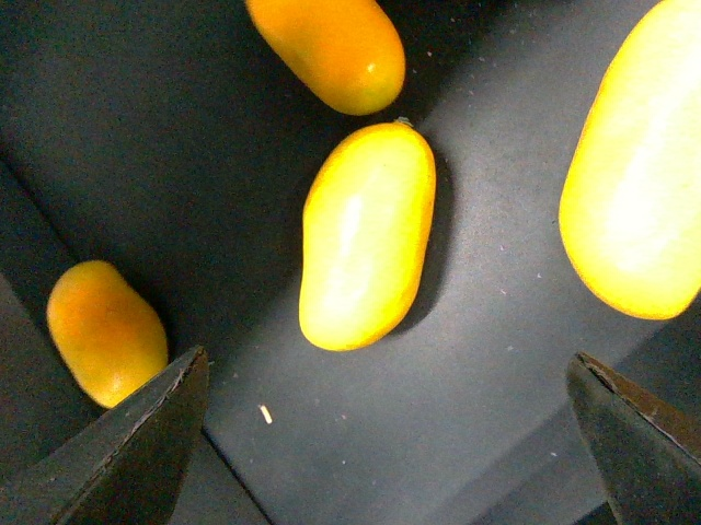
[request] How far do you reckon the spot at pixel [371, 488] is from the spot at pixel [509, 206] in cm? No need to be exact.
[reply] 18 centimeters
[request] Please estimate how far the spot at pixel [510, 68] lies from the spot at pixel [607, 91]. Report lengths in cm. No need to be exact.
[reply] 6 centimeters
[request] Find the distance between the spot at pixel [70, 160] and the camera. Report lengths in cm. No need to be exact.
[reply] 37 centimeters
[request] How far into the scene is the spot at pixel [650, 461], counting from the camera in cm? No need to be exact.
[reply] 8 centimeters
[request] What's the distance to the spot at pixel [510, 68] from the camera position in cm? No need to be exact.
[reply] 21 centimeters
